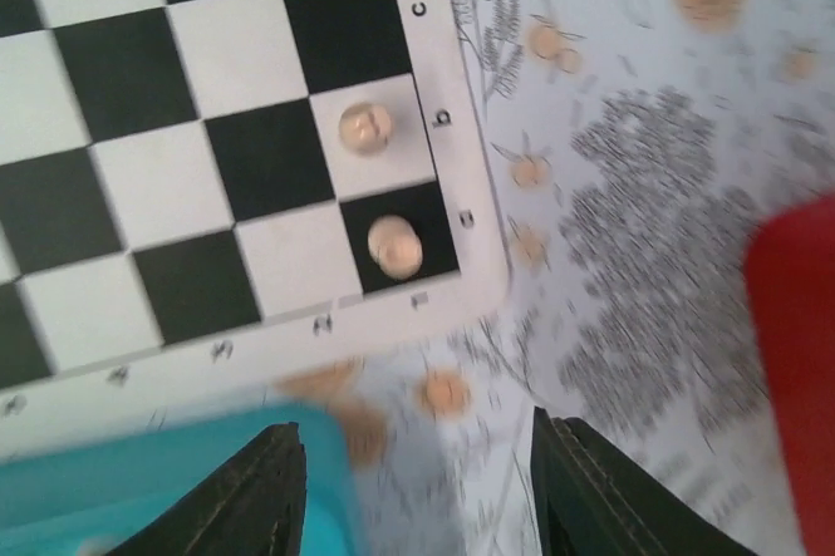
**Relative to the hand, does the teal tray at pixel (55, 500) fall on the left or right? Answer in a sentence.**
I'm going with left.

**In the left-right direction, how far is the board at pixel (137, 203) from the fingers? Tell me briefly.**
0.101m left, approximately.

**How much does the wrist need to advance for the fingertips to be even with the board? Tell me briefly.**
0.099m in the pointing direction.

**Along the gripper's own up/down axis, how far is the board from the gripper's pointing line? Tell me briefly.**
Roughly 0.010m up.

